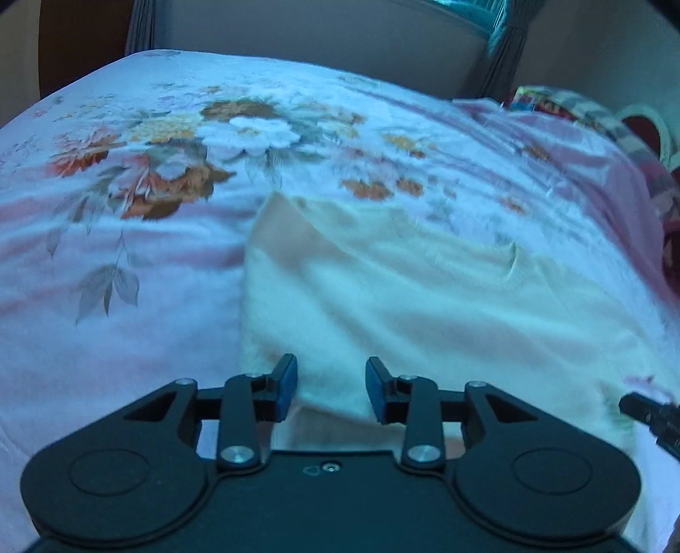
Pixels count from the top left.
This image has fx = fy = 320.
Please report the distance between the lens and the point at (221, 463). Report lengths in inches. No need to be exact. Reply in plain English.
The point at (221, 463) is at a depth of 2 inches.
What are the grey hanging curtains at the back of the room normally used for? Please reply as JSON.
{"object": "curtains", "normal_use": "covering a window to block light and give privacy"}
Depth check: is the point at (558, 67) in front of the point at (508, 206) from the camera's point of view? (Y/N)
N
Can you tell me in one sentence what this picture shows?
A black two-fingered gripper is held over a pale cream top laid out on a bed with a floral cover, with curtains in the background.
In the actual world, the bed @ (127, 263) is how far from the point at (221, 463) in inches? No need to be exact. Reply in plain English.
A straight line from the bed @ (127, 263) to the point at (221, 463) would be 8 inches long.
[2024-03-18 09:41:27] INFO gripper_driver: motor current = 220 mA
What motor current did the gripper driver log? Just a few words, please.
220 mA
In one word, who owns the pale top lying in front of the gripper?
Unknown
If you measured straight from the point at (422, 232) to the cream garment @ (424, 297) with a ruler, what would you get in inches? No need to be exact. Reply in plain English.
The Euclidean distance from the point at (422, 232) to the cream garment @ (424, 297) measures 4 inches.
